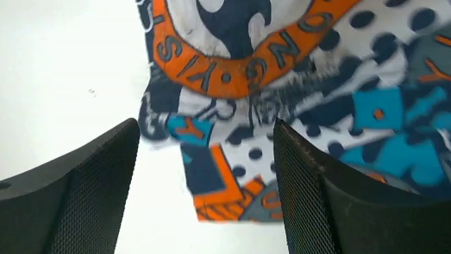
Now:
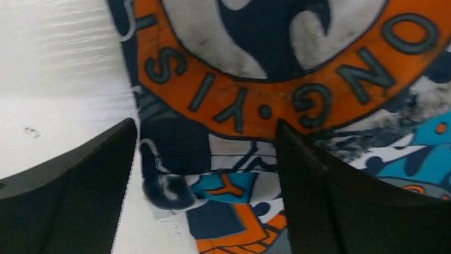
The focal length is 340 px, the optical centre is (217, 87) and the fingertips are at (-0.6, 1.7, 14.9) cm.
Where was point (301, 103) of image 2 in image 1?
[250, 73]
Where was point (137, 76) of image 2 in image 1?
[152, 55]
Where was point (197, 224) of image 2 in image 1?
[192, 177]
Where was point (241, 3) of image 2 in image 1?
[215, 8]
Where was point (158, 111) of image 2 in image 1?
[160, 78]
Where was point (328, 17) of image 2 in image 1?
[270, 16]
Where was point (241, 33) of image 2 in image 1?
[216, 27]
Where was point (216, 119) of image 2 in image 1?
[190, 79]
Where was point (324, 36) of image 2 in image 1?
[265, 27]
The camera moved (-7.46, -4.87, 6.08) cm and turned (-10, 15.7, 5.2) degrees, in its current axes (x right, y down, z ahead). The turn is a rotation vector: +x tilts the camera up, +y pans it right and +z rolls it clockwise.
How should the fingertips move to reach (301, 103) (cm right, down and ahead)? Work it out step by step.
Same point in image 1: (250, 73)
Lens distortion: small
Corrected for the turn = (250, 73) rotated by (10, -15.7, -5.2) degrees = (151, 13)
Parallax in x = 151 − 301 = -150 px
Pixels from centre = 151 − 217 = -66 px
Depth = (focal length × move right − pixels from centre × move ahead) ÷ parallax = (340 × (-7.46) − (-66) × 6.08) ÷ (-150) = (-2536.4 − (-401.28)) ÷ (-150) = -2135.12 ÷ (-150) = 14.2 cm
Right of the camera = (x − centre x) × depth ÷ focal length = (301 − 217) × 14.2 ÷ 340 = 3.5 cm
Down from the camera = (y − centre y) × depth ÷ focal length = (103 − 87) × 14.2 ÷ 340 = 0.7 cm
Offset = (right, down, depth) − fingertips = (3.5, 0.7, 14.2) − (-0.6, 1.7, 14.9) = (4.1, -1.0, -0.7) cm
Between the fingers? maybe
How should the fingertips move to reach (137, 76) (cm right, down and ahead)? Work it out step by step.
Same point in image 1: (152, 55)
Lens distortion: small
Corrected for the turn = (152, 55) rotated by (10, -15.7, -5.2) degrees = (37, -2)
Parallax in x = 37 − 137 = -100 px
Pixels from centre = 37 − 217 = -180 px
Depth = (focal length × move right − pixels from centre × move ahead) ÷ parallax = (340 × (-7.46) − (-180) × 6.08) ÷ (-100) = (-2536.4 − (-1094.4)) ÷ (-100) = -1442 ÷ (-100) = 14.4 cm
Right of the camera = (x − centre x) × depth ÷ focal length = (137 − 217) × 14.4 ÷ 340 = -3.4 cm
Down from the camera = (y − centre y) × depth ÷ focal length = (76 − 87) × 14.4 ÷ 340 = -0.5 cm
Offset = (right, down, depth) − fingertips = (-3.4, -0.5, 14.4) − (-0.6, 1.7, 14.9) = (-2.8, -2.2, -0.5) cm
Between the fingers? maybe
